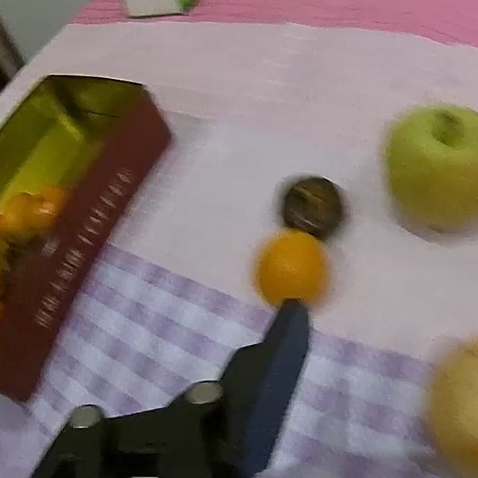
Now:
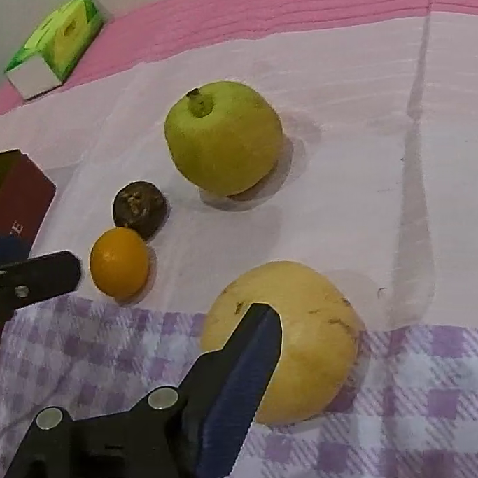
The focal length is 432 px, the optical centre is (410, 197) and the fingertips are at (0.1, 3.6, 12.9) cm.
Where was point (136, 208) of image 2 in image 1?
[320, 212]
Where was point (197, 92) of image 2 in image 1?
[449, 116]
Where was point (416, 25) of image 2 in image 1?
out of view
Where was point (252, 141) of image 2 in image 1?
out of view
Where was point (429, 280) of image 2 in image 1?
out of view
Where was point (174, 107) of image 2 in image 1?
[407, 119]
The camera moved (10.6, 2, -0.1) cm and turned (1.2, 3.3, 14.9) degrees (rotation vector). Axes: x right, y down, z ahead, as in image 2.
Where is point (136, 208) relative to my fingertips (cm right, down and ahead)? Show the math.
Same point in image 1: (320, 212)
Lens distortion: too large to triangulate
Depth by eye ≈ 22.3 cm
Right of the camera ≈ -16.5 cm
Down from the camera ≈ 0.7 cm
Offset = (right, down, depth) − fingertips = (-16.5, 0.7, 22.3) − (0.1, 3.6, 12.9) = (-16.6, -2.9, 9.4) cm
Between the fingers? no
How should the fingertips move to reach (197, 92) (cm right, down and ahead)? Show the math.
Same point in image 1: (449, 116)
Lens distortion: too large to triangulate
Depth by eye ≈ 19.8 cm
Right of the camera ≈ -10.9 cm
Down from the camera ≈ -5.4 cm
Offset = (right, down, depth) − fingertips = (-10.9, -5.4, 19.8) − (0.1, 3.6, 12.9) = (-11.0, -9.0, 6.9) cm
Between the fingers? no
